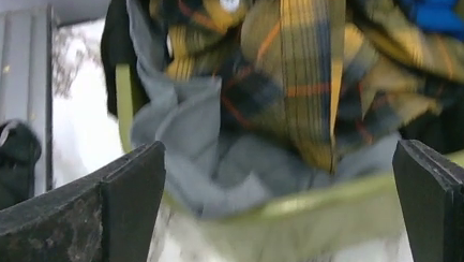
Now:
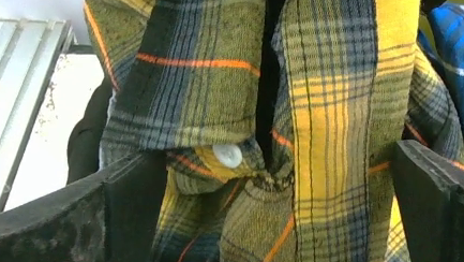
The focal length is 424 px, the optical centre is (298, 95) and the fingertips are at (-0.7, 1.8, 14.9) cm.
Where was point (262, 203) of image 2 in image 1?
[260, 9]
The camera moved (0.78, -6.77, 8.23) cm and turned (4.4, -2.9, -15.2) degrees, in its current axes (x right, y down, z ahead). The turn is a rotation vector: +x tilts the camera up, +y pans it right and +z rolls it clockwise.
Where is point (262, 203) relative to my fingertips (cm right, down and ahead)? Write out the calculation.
Same point in image 1: (260, 9)
Lens distortion: small
Corrected for the turn = (260, 9) rotated by (-4.4, 2.9, 15.2) degrees = (301, 38)
Disparity in y = 38 - 203 = -165 px
Pixels from centre = 38 - 95 = -57 px
Depth = (focal length · move down - pixels from centre · move ahead) / disparity = (424 · (-6.77) - (-57) · 8.23) / (-165) = (-2870.48 - (-469.11)) / (-165) = -2401.37 / (-165) = 14.6 cm
Right of the camera = (x - centre x) · depth / focal length = (262 - 298) · 14.6 / 424 = -1.2 cm
Down from the camera = (y - centre y) · depth / focal length = (203 - 95) · 14.6 / 424 = 3.7 cm
From the fingertips = (right, down, depth) - fingertips = (-1.2, 3.7, 14.6) - (-0.7, 1.8, 14.9) = (-0.5, 1.9, -0.3) cm
Would closing now pinch that exact spot? yes
